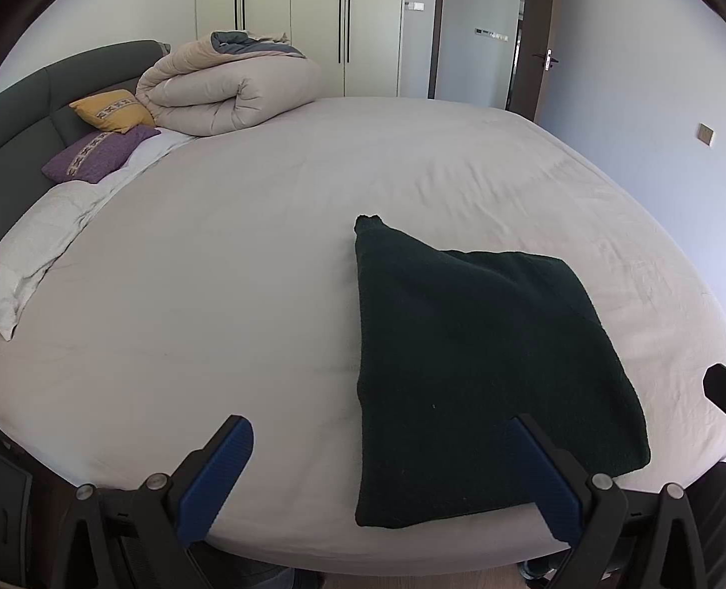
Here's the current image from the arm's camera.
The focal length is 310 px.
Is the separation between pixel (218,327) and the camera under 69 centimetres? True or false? True.
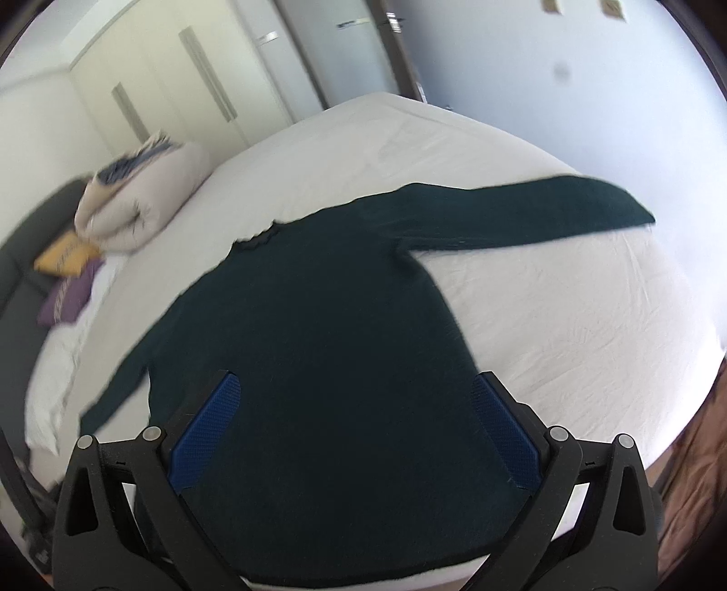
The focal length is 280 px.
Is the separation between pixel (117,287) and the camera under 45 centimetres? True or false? False.
